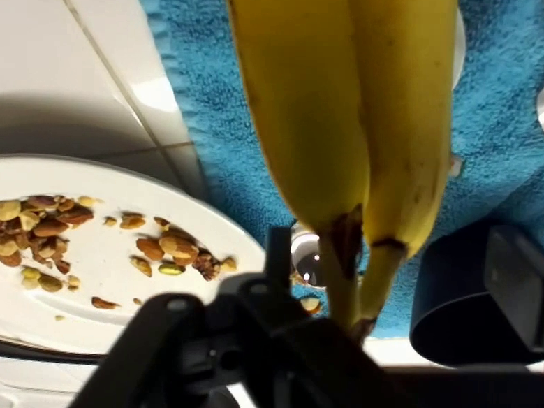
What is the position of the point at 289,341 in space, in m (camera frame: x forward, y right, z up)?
(0.095, 0.003, -0.025)

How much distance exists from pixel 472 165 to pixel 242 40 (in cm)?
13.4

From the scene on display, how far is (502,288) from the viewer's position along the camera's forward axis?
150 mm

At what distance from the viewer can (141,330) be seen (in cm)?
10.7

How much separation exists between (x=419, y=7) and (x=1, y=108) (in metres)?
0.195

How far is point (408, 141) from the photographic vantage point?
0.148 meters

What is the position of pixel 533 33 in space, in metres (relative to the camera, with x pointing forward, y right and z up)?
(0.175, 0.093, 0.060)

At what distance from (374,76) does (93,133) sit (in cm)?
15.4

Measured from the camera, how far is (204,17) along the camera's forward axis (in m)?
0.187

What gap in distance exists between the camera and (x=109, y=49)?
0.208 m

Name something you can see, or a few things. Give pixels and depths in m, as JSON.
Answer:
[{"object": "plate", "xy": [93, 255], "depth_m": 0.316}, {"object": "dark cup", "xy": [455, 326], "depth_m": 0.302}]

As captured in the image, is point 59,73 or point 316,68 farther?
point 59,73

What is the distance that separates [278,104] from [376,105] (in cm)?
2.8

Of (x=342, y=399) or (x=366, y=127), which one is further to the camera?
(x=366, y=127)

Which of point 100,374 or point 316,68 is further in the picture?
point 316,68

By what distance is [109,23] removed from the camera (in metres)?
0.199

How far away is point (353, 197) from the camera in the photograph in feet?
0.493

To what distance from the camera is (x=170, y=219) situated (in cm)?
26.6
